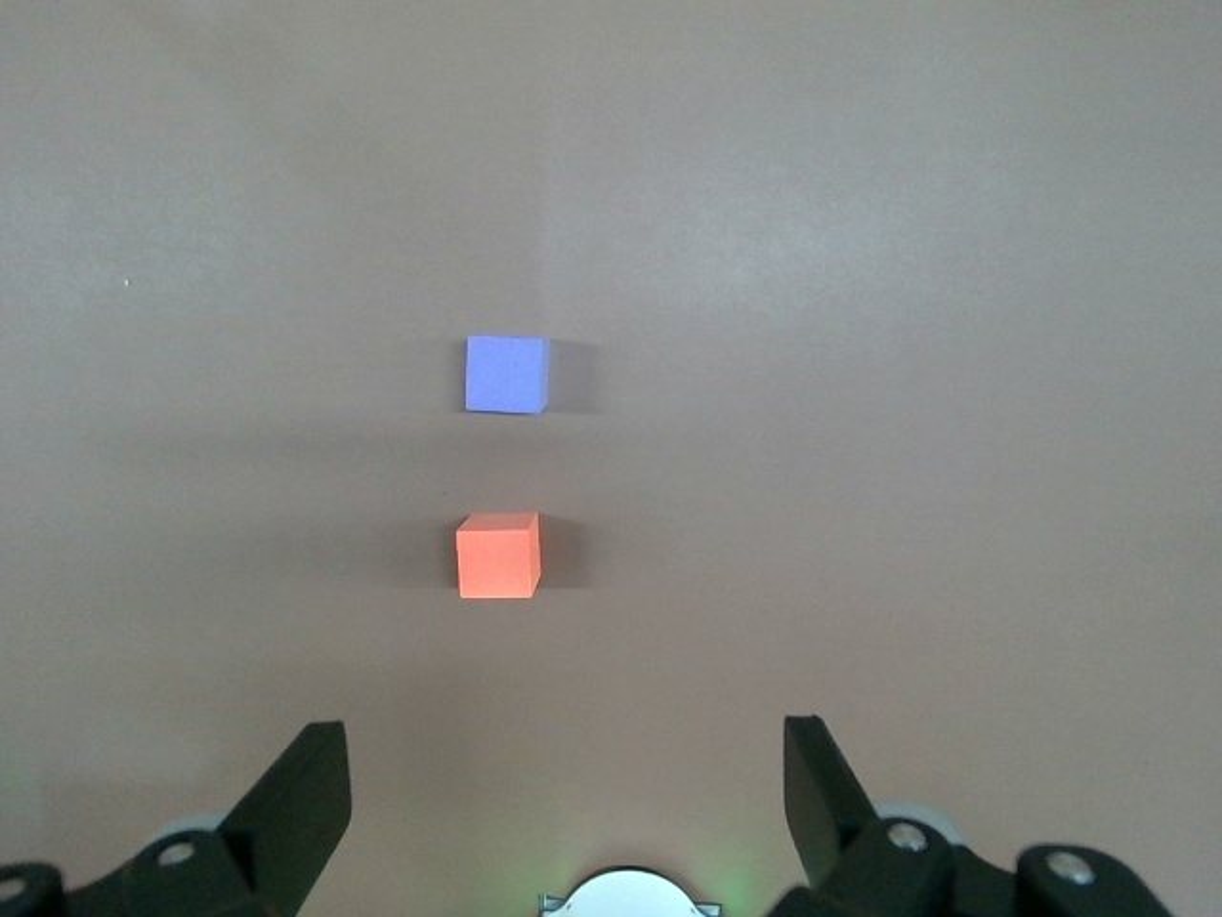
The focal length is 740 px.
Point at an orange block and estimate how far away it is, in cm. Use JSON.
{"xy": [499, 543], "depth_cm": 62.3}
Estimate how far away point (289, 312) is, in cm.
65.0
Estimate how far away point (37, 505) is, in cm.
69.2
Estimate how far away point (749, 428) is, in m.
0.656
